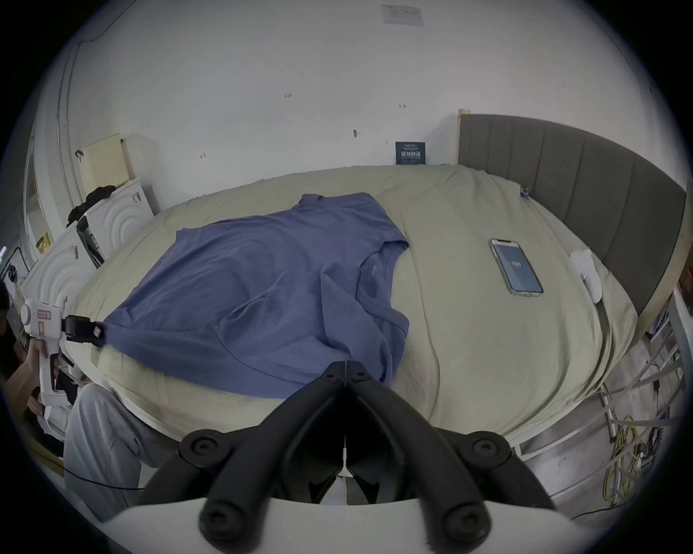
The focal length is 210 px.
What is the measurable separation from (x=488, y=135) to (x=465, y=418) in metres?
0.989

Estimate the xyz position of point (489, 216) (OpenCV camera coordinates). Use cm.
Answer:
(35.1, -15.1, 41.1)

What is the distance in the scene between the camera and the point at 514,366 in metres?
0.170

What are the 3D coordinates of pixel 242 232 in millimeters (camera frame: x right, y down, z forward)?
(-252, -110, 447)

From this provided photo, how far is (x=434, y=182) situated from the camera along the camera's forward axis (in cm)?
60.3

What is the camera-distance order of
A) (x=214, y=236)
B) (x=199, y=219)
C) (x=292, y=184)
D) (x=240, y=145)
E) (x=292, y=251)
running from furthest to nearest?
1. (x=240, y=145)
2. (x=292, y=184)
3. (x=199, y=219)
4. (x=214, y=236)
5. (x=292, y=251)

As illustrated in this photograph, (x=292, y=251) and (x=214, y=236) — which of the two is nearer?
(x=292, y=251)

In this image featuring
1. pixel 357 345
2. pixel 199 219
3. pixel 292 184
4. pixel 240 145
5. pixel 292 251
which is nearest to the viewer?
pixel 357 345

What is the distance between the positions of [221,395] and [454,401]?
251 millimetres

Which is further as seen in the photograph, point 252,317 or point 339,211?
point 339,211

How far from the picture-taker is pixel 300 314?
24.6 cm

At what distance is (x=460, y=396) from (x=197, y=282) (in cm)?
43.6

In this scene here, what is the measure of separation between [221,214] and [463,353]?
78.3 centimetres

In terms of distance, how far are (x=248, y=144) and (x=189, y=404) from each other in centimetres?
129.6

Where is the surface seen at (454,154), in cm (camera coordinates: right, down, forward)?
(64.7, -74.1, 97.5)

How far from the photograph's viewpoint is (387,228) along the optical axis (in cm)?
39.0

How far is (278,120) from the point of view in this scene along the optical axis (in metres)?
0.886

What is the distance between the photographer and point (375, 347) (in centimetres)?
19.5

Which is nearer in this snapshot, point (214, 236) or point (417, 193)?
point (214, 236)

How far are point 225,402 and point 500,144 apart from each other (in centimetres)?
104.5

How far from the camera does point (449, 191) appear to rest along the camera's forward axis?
0.532 metres

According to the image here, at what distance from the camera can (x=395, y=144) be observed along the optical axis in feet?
3.223

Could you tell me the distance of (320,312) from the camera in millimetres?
245
